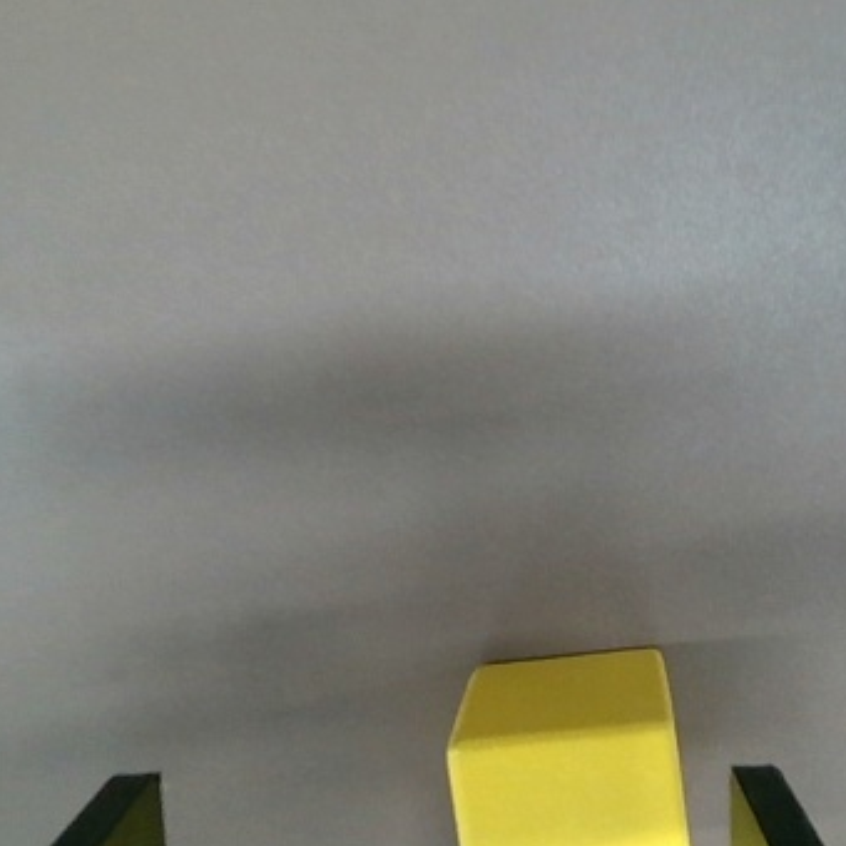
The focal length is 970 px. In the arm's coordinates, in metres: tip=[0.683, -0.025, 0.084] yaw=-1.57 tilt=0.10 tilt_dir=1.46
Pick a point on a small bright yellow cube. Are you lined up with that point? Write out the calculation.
Small bright yellow cube: pixel (563, 742)
Going straight down, the gripper lands at: (500, 632)
Error right in the picture ≈ 0.018 m
Error up in the picture ≈ -0.010 m
Picture right, in the arm's axes = (cos(yaw), sin(yaw)) = (cos(-1.57), sin(-1.57)) = (0.001, -1.000)
Picture up, in the arm's axes = (-sin(yaw), cos(yaw)) = (1.000, 0.001)
Move = error right × picture right + error up × picture up = 0.018 × (0.001, -1.000) + (-0.010) × (1.000, 0.001) = (-0.010, -0.018) m
Target = tip + move = (0.683, -0.025) + (-0.010, -0.018) = (0.673, -0.043) m
Length of the move = √((-0.010)² + (-0.018)²) = 0.021 m
Lined up (within 0.02 m)? 0.021 ≥ 0.02, so no
